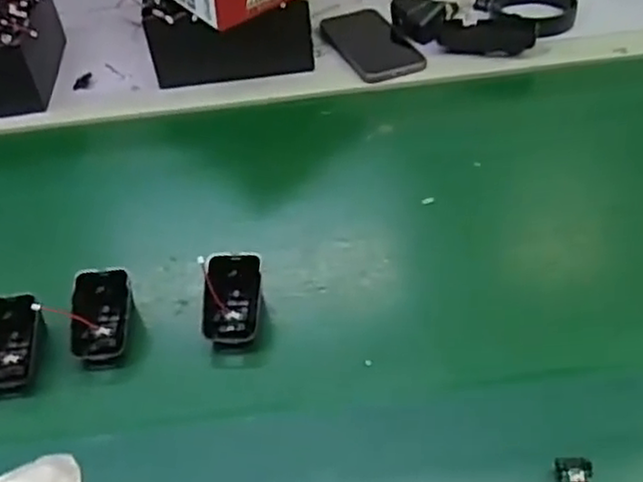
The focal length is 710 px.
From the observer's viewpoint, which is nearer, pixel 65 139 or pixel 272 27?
pixel 272 27

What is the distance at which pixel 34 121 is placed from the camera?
2.524 feet

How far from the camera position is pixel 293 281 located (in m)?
0.581

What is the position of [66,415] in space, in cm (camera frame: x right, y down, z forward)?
(-18.5, 12.7, 51.0)

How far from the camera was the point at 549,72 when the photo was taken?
32.01 inches

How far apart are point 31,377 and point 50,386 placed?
0.016m

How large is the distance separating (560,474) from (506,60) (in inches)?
20.44

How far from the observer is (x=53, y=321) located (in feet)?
1.809

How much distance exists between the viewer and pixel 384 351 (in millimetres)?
514

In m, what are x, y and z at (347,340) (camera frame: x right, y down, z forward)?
(0.020, 0.074, 0.526)

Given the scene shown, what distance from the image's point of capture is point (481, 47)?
0.809m

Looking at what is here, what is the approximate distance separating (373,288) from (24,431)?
0.276 metres

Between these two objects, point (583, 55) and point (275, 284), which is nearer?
point (275, 284)

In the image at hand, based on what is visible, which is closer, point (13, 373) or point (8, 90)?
point (13, 373)

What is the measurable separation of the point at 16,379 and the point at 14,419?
0.093ft

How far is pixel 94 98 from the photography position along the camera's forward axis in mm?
807

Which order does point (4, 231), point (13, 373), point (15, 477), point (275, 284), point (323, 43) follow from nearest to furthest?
point (15, 477) → point (13, 373) → point (275, 284) → point (323, 43) → point (4, 231)

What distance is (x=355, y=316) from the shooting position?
540 millimetres

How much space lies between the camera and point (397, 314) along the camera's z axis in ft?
1.754

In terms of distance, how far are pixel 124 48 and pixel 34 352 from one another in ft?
1.617

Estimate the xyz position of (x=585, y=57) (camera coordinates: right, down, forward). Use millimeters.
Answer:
(300, -209, 804)

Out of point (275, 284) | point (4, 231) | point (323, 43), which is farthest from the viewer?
point (4, 231)

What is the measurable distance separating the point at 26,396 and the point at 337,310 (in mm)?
241
